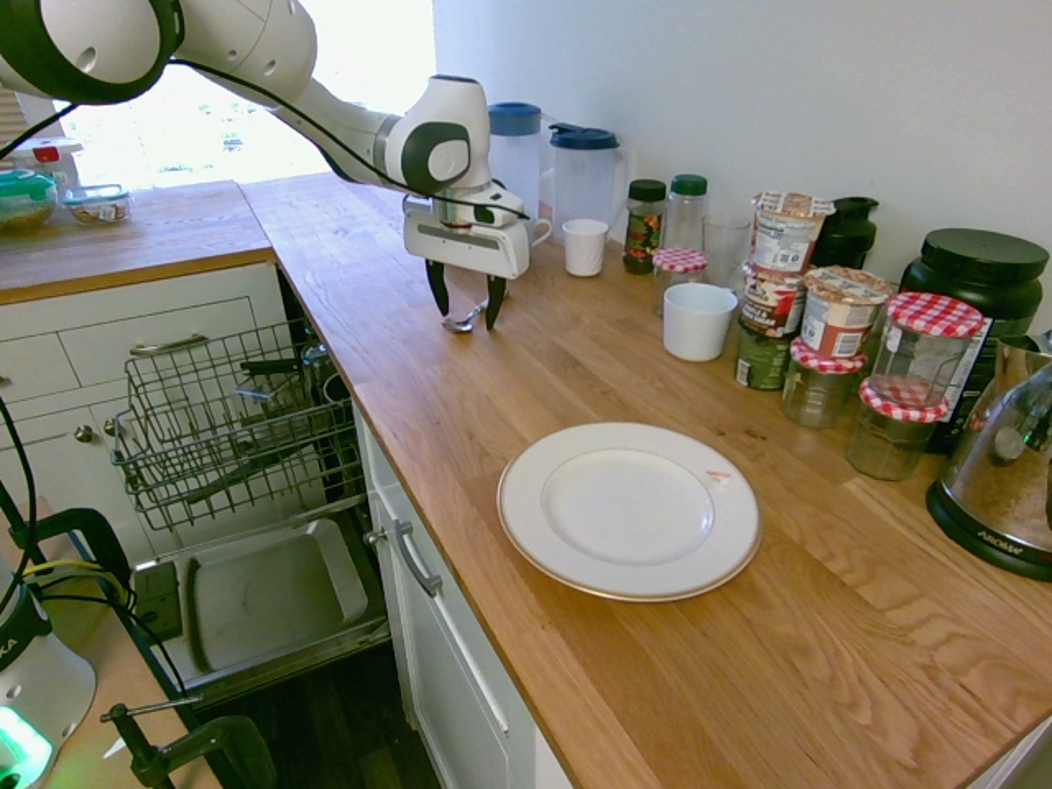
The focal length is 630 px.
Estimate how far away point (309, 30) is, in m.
0.57
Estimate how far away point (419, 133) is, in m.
0.73
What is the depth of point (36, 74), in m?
0.40
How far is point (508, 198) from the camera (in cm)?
86.8
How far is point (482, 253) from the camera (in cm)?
89.3
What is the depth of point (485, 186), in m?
0.85
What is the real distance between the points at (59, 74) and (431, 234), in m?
0.55
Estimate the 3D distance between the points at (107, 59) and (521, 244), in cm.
53.4
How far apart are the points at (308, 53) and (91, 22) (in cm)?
21.1
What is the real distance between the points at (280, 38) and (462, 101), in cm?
27.1
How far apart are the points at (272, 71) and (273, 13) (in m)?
0.04
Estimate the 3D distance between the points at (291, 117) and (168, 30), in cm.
27.9
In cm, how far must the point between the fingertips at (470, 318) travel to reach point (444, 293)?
5.6
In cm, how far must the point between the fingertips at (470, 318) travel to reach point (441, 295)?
5.8
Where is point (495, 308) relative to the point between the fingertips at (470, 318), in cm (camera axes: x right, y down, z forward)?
4.1, -0.9, -4.8
